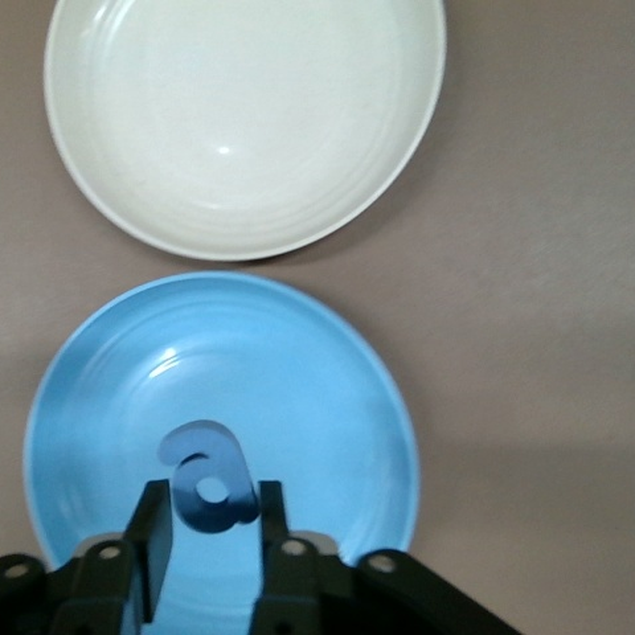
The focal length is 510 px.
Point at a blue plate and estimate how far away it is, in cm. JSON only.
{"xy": [232, 363], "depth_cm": 26.9}
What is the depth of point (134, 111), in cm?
28.2
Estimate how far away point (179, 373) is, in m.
0.274
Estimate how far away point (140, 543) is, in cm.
12.3
